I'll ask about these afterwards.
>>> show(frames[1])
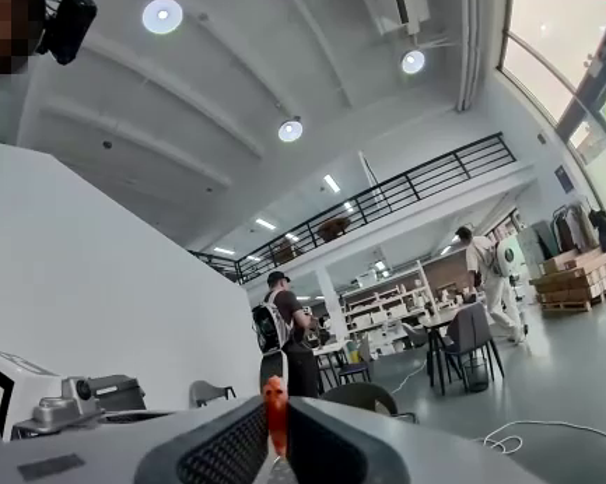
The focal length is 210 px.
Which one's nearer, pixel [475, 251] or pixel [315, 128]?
pixel [475, 251]
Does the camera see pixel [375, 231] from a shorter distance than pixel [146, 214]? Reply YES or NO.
YES
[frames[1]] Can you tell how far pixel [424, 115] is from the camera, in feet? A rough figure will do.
15ft
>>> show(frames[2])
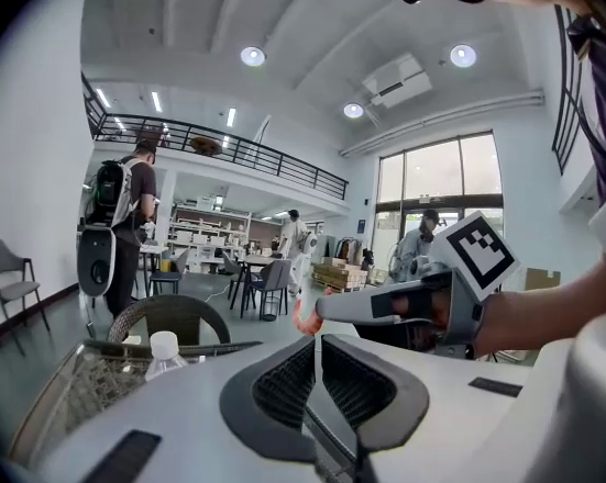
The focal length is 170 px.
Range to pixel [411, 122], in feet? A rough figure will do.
11ft
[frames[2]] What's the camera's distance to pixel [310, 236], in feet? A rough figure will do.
10ft
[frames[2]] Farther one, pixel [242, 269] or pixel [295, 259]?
pixel [295, 259]
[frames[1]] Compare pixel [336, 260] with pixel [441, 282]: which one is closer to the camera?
pixel [336, 260]
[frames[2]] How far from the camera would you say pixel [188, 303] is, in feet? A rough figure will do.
2ft
